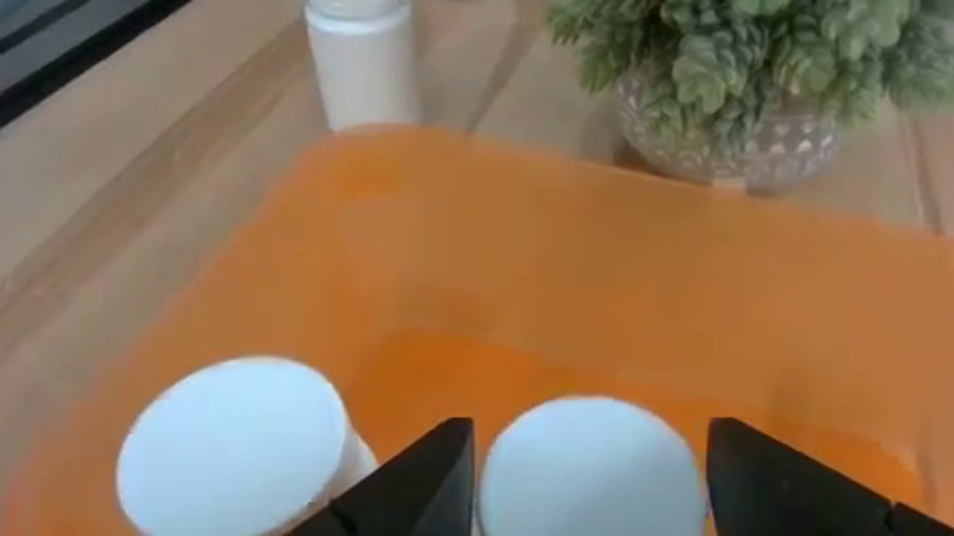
### Determine the left-right offset of the pill bottles at pixel (584, 515) from the fingertips. Measure in centimeters. Just the number. Positive means left.
0.4

### please estimate depth for the pill bottles at pixel (584, 515)
Measure in centimeters. Just the number.
9.5

